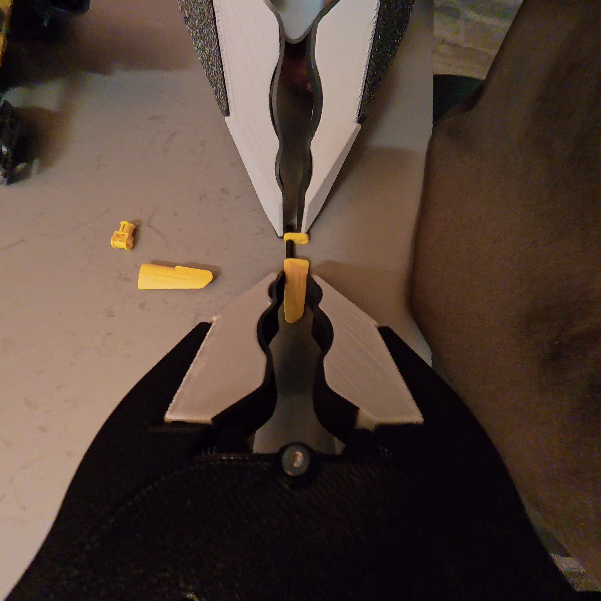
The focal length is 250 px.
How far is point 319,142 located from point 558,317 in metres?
0.134

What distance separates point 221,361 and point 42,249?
0.141 metres

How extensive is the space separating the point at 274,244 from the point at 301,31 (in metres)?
0.102

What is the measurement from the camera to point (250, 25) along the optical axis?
99 millimetres

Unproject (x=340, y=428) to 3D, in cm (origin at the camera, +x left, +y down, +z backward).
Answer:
(-1.2, 3.8, -7.5)

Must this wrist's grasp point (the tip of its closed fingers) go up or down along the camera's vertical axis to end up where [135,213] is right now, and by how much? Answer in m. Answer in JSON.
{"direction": "up", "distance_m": 0.038}

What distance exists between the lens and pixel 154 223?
0.152m

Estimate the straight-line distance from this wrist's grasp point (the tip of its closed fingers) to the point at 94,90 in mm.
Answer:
184

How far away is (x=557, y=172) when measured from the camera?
0.401 feet

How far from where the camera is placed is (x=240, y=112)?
0.375 feet

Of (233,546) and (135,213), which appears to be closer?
(233,546)

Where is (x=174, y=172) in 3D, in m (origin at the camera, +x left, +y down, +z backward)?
(0.081, -0.082, -0.161)

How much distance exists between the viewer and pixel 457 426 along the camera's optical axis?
0.062 m

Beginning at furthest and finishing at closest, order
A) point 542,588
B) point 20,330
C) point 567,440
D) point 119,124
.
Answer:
point 119,124 → point 20,330 → point 567,440 → point 542,588

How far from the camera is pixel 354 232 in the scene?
168 mm

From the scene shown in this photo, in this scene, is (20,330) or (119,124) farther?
(119,124)

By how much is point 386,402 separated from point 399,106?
0.228 meters

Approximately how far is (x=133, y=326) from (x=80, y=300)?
32 millimetres

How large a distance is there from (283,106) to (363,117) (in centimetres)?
9.2

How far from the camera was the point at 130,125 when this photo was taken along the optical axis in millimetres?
164

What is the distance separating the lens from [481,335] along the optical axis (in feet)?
0.422

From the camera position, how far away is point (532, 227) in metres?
0.125

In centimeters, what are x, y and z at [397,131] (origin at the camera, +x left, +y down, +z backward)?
(-7.4, -12.8, -19.1)

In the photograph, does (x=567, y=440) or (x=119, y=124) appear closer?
(x=567, y=440)

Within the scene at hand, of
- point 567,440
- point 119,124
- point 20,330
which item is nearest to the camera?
point 567,440

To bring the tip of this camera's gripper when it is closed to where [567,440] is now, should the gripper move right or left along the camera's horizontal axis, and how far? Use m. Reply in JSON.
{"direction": "right", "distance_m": 0.104}

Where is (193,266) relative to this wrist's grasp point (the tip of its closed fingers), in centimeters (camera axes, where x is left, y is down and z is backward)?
(6.3, -0.6, 0.4)
